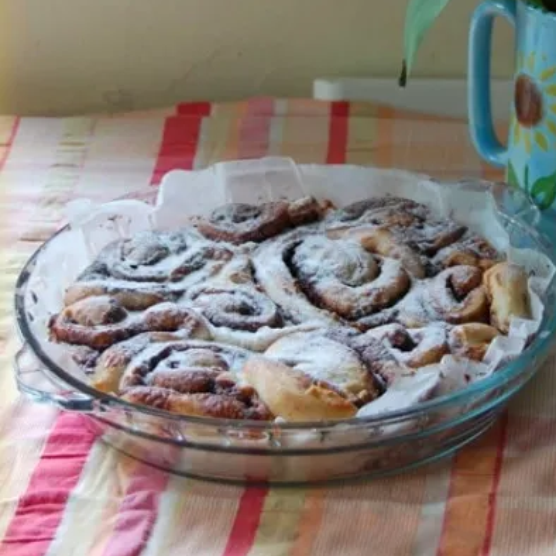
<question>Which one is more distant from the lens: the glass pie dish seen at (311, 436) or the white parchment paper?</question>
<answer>The white parchment paper.</answer>
